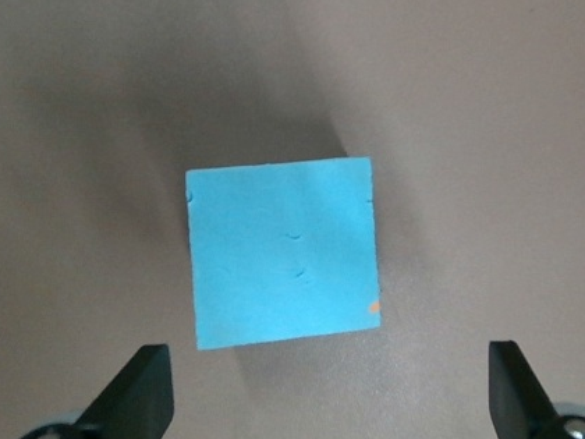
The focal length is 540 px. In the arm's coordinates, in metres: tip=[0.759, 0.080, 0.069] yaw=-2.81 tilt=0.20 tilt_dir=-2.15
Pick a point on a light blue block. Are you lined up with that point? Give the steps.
Light blue block: pixel (282, 233)
Going straight down, the gripper lands at: (326, 331)
Offset right in the picture ≈ -0.014 m
Offset up in the picture ≈ 0.033 m
Picture right, in the arm's axes = (cos(yaw), sin(yaw)) = (cos(-2.81), sin(-2.81)) = (-0.946, -0.326)
Picture up, in the arm's axes = (-sin(yaw), cos(yaw)) = (0.326, -0.946)
Move = offset right × picture right + offset up × picture up = -0.014 × (-0.946, -0.326) + 0.033 × (0.326, -0.946) = (0.024, -0.027) m
New position = tip + move = (0.759, 0.080) + (0.024, -0.027) = (0.783, 0.053) m
Length of the move = √(0.024² + (-0.027)²) = 0.036 m
Lined up (within 0.02 m)? 0.036 ≥ 0.02, so no
